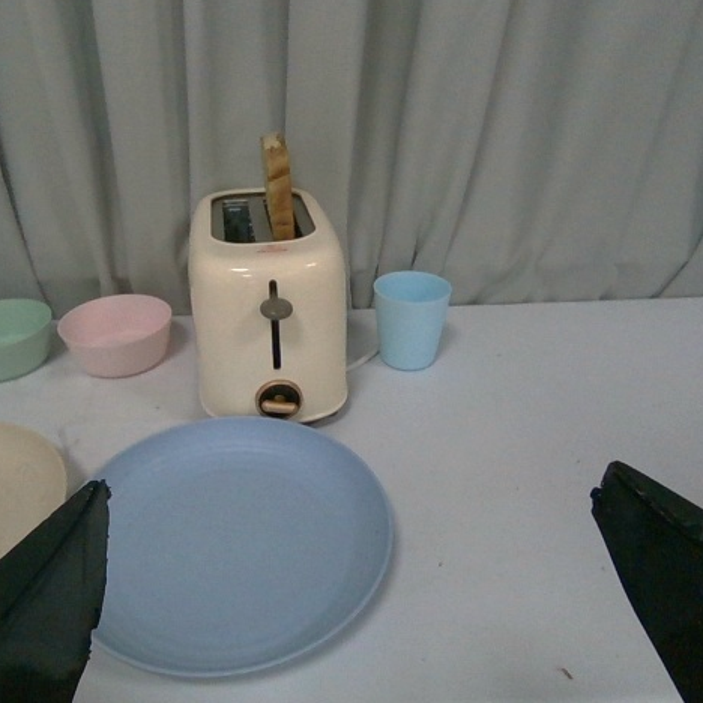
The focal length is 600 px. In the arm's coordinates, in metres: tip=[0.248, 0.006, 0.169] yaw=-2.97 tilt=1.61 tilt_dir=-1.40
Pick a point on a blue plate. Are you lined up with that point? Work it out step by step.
Blue plate: pixel (236, 538)
Going straight down, the gripper lands: below the picture
Offset right in the picture ≈ -0.047 m
Offset up in the picture ≈ 0.238 m
Picture right, in the arm's axes = (cos(yaw), sin(yaw)) = (cos(-2.97), sin(-2.97)) = (-0.985, -0.171)
Picture up, in the arm's axes = (-sin(yaw), cos(yaw)) = (0.171, -0.985)
Move = offset right × picture right + offset up × picture up = -0.047 × (-0.985, -0.171) + 0.238 × (0.171, -0.985) = (0.087, -0.226) m
Goal = tip + move = (0.248, 0.006) + (0.087, -0.226) = (0.335, -0.220) m
Distance to move = √(0.087² + (-0.226)²) = 0.242 m
Lined up (within 0.02 m)? 0.242 ≥ 0.02, so no
